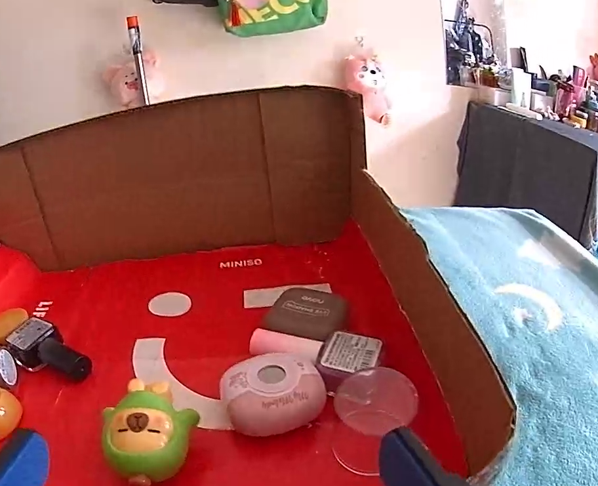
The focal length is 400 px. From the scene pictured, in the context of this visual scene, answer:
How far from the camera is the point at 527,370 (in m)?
0.221

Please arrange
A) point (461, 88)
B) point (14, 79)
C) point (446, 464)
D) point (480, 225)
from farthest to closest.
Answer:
point (461, 88) > point (14, 79) > point (480, 225) > point (446, 464)

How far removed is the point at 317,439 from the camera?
179mm

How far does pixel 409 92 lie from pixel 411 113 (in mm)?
78

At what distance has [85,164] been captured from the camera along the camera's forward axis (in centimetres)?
30.2

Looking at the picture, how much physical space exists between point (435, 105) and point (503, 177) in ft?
1.172

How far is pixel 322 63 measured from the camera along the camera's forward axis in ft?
4.159

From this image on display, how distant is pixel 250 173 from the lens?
326mm

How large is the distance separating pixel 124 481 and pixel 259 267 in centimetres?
20.5

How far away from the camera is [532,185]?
1079 millimetres

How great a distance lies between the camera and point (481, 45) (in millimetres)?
3316

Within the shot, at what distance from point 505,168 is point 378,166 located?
46.9cm

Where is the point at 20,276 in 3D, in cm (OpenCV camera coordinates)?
(-25.3, 2.2, 30.5)

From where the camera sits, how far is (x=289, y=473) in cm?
16.1

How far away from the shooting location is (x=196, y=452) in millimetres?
170

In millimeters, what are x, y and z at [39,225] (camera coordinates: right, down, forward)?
(-237, -25, 317)

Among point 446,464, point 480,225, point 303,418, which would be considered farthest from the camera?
point 480,225

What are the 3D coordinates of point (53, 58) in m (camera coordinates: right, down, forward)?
(-0.777, -0.681, 1.086)

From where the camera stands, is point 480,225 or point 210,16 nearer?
point 480,225

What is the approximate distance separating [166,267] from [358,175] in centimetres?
17.7

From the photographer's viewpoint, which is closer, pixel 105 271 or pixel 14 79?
pixel 105 271

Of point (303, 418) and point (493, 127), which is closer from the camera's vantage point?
point (303, 418)

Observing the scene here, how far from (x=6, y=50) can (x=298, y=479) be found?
5.073 ft
